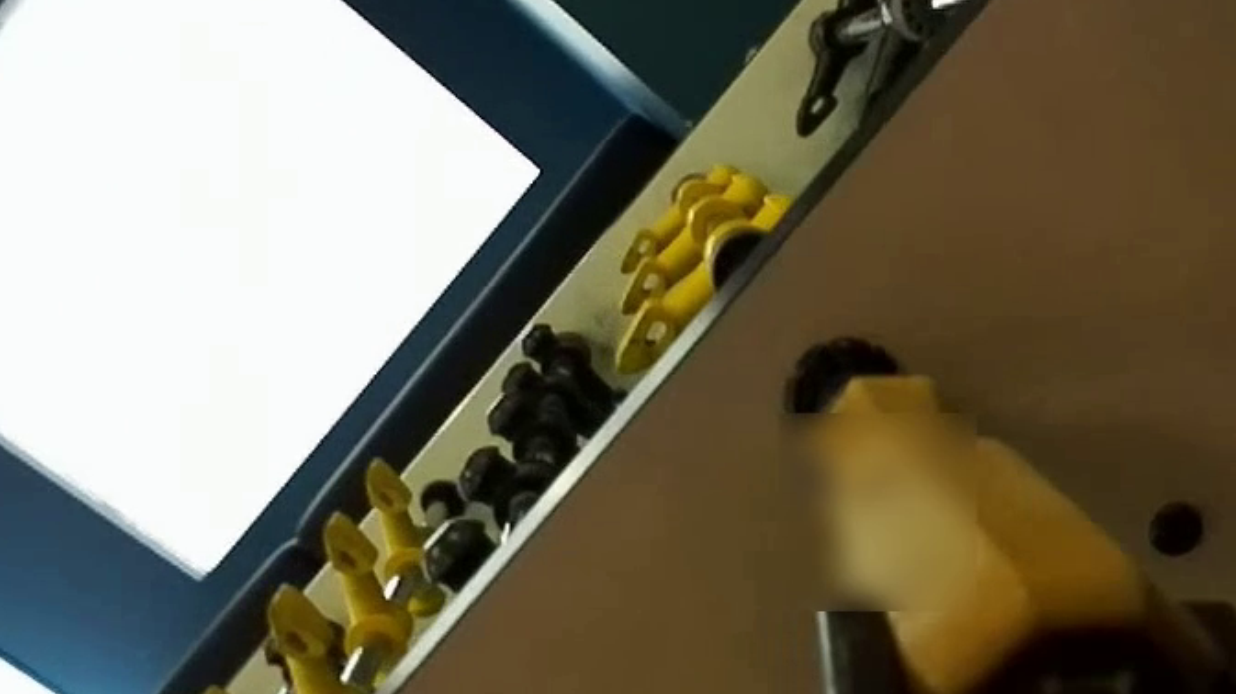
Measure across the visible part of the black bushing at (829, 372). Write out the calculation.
Real size ≈ 2.4 cm
Edge pixels: (785, 394), (881, 347)
Size in the image = √((881 − 785)² + (394 − 347)²) = 107 px
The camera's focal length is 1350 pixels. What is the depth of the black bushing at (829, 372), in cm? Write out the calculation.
Depth = focal length × real size / size in the image = 1350 × 2.4 / 107 = 30.3 cm
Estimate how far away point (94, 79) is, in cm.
292.7
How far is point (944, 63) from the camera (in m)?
0.289
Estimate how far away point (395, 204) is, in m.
3.004
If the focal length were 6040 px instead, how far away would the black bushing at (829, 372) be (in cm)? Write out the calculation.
Depth = focal length × real size / size in the image = 6040 × 2.4 / 107 = 135.5 cm
